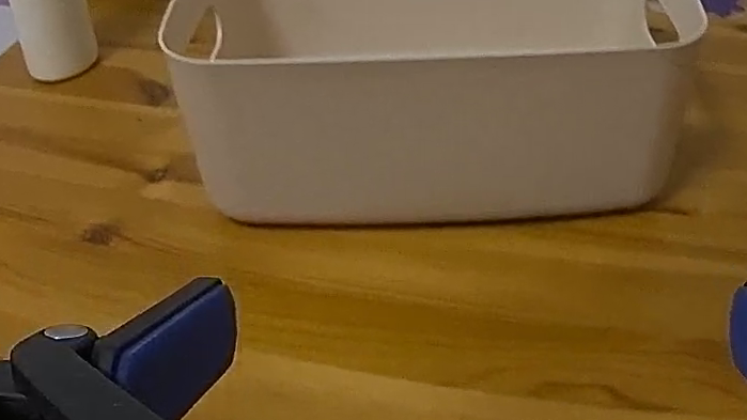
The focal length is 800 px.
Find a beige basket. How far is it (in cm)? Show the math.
Position in the image: (377, 68)
Edge pixels: (171, 74), (692, 63)
Apparent size = sqrt((692 - 171)**2 + (74 - 63)**2) = 521 px
Actual size ~ 26.4 cm
Distance = focal length * actual size / apparent size = 800 * 26.4 / 521 = 40.5 cm
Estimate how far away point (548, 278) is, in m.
0.419
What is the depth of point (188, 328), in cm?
10.7
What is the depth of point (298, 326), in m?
0.385
